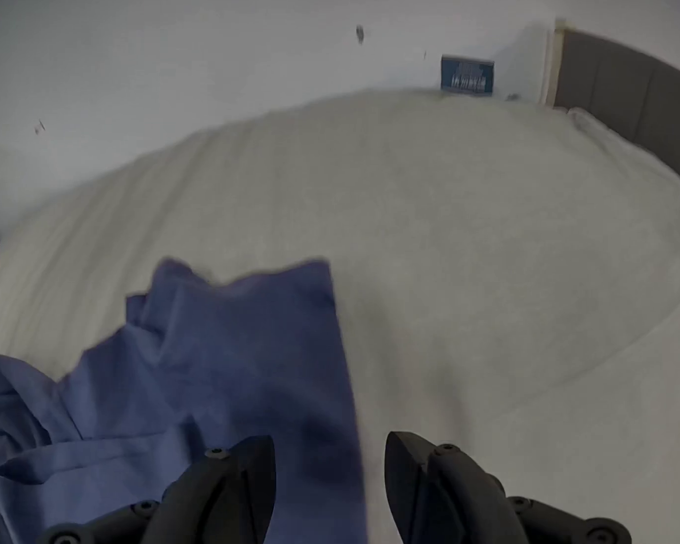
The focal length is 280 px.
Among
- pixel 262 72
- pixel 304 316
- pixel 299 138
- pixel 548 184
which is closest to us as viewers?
pixel 304 316

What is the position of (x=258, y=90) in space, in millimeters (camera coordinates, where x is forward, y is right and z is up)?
(622, -204, 478)

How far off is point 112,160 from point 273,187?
75.4 centimetres

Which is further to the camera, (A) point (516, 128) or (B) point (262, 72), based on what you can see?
(B) point (262, 72)

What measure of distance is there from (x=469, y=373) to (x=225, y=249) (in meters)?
0.193

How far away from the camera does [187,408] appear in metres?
0.162

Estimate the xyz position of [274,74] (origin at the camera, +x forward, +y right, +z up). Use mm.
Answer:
(601, -161, 511)

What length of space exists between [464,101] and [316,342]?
63.0 centimetres

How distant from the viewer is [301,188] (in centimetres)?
26.7

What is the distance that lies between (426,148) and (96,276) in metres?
0.394

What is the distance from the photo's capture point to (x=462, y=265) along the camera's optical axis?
0.181 metres

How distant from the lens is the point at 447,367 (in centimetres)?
13.3

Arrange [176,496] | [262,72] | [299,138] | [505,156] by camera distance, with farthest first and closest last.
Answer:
[262,72]
[299,138]
[505,156]
[176,496]

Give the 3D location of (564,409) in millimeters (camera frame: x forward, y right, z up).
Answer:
(107, 123, -69)

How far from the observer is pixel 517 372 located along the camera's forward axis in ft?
0.413

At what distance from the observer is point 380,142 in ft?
1.117

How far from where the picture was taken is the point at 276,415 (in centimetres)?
15.1

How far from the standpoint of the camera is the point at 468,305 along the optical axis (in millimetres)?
159

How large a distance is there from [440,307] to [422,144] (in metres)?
0.256

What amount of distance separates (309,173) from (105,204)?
34.8 centimetres

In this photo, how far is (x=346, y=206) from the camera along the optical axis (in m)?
0.237

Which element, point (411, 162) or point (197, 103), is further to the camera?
point (197, 103)

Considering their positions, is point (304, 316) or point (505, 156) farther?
point (505, 156)
